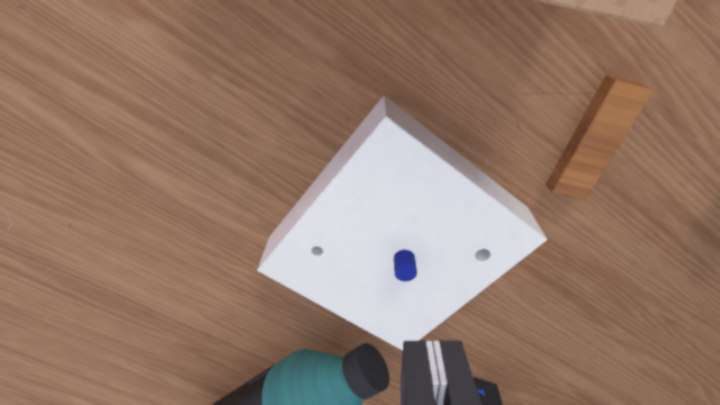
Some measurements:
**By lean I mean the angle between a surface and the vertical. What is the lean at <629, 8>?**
90°

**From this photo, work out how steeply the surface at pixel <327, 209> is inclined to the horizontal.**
0°

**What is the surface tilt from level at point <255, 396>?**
80°

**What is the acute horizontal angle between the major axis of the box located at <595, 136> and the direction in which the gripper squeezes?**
76°

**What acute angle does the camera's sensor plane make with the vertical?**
59°

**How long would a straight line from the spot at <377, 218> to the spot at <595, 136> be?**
11 centimetres

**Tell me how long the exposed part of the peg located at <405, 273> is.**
1 centimetre

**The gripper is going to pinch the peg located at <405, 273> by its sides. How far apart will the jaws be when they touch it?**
1 centimetre

